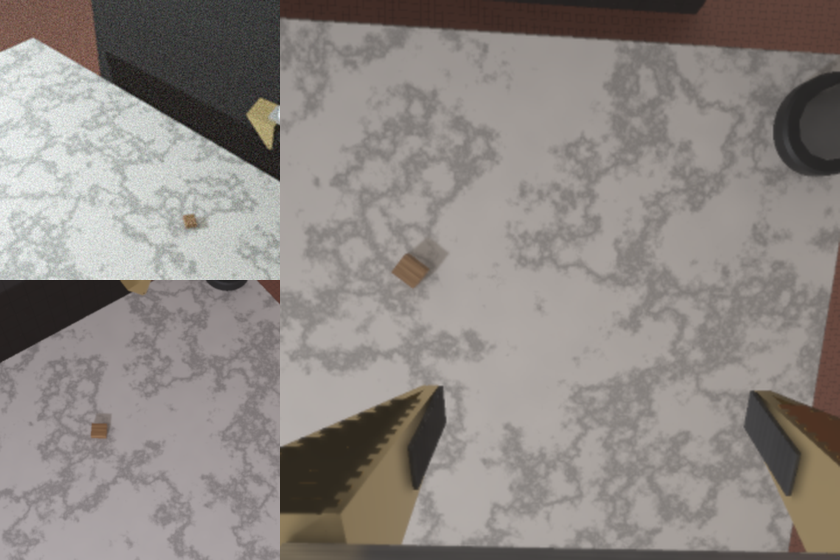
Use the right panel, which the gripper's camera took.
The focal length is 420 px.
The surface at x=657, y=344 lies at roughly 433 mm from the camera.
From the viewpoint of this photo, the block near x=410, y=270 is 405 mm away.
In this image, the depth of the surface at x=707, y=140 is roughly 400 mm.
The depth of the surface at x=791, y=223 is 414 mm.
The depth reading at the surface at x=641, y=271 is 420 mm.
